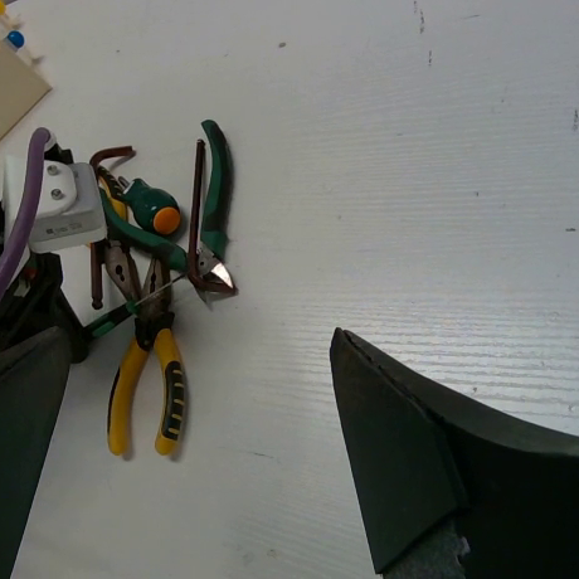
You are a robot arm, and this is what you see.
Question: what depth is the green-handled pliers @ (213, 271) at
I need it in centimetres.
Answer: roughly 34.1 centimetres

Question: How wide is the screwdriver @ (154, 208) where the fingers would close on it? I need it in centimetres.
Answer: roughly 3.0 centimetres

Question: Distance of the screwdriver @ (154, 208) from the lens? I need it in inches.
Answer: roughly 14.4 inches

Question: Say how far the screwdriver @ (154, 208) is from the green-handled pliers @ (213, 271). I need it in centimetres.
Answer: roughly 7.0 centimetres

